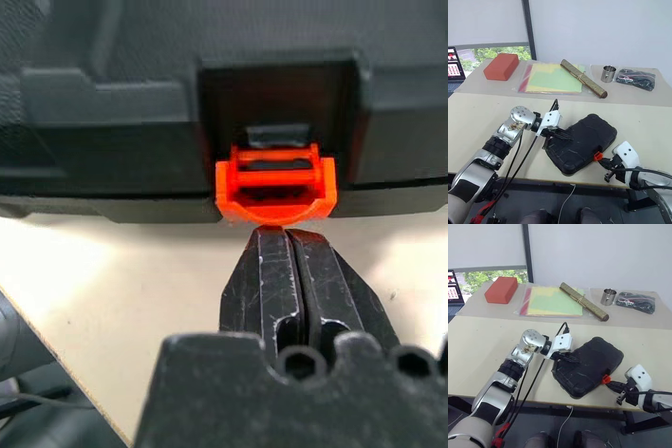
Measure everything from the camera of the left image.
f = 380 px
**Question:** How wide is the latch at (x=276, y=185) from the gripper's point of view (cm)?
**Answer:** 1.8 centimetres

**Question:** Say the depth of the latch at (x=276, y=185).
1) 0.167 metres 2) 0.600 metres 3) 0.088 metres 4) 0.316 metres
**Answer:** 3)

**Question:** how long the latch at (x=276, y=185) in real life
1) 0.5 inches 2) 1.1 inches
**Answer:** 2)

